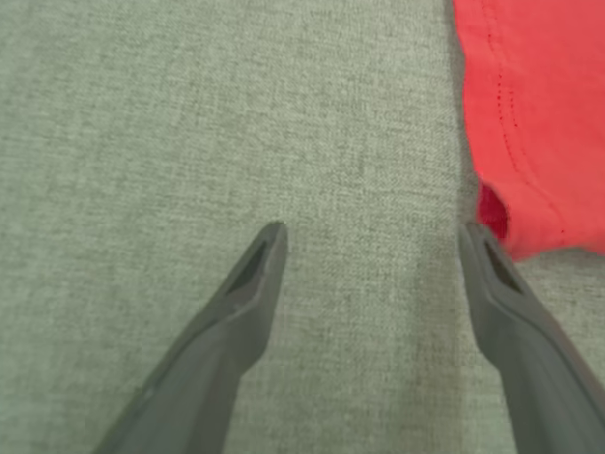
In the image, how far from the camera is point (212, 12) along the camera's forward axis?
12.8 centimetres

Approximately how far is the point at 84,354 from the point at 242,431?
3.6 centimetres

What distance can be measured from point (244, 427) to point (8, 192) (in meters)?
0.07

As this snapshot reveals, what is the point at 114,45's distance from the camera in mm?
121

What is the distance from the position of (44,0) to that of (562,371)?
154mm

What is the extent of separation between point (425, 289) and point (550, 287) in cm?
3.4

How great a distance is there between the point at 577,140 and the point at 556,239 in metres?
0.04

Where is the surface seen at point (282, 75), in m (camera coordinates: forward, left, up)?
(0.121, 0.006, 0.043)

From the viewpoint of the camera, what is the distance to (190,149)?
112mm

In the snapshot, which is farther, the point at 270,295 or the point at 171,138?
the point at 171,138

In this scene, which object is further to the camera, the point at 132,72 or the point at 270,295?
the point at 132,72

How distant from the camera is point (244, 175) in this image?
0.11 m

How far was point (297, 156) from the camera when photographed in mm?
113

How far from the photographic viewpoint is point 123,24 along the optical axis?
12.4 cm

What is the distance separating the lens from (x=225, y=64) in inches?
4.78

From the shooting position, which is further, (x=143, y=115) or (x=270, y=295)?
(x=143, y=115)

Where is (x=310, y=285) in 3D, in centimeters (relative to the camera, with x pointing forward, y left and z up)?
(10.3, -0.2, -1.4)

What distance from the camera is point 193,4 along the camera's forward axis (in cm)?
12.9

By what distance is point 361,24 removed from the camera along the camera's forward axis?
0.13m

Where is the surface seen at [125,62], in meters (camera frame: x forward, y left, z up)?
(0.119, 0.047, 0.044)

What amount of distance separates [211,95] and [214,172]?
23 mm
